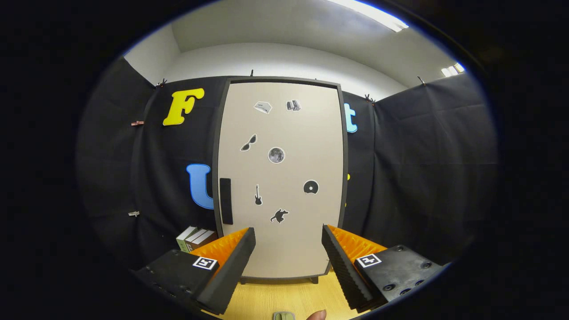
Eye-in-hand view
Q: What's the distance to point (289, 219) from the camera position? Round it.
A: about 35 centimeters
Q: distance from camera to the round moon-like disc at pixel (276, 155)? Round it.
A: about 36 centimeters
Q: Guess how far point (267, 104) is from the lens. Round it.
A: about 36 centimeters
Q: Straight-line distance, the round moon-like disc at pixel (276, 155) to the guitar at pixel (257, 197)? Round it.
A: about 13 centimeters
